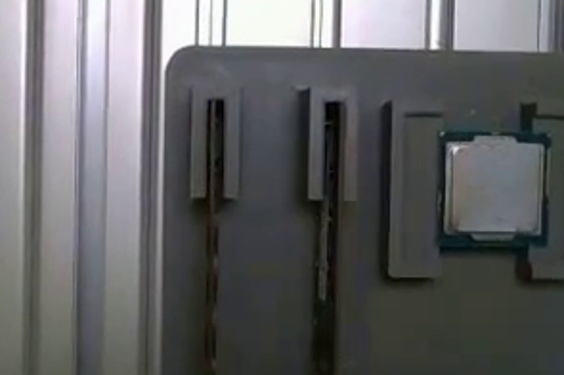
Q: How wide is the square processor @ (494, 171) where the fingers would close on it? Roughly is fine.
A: 3 centimeters
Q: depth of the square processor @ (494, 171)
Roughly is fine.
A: 24 centimeters
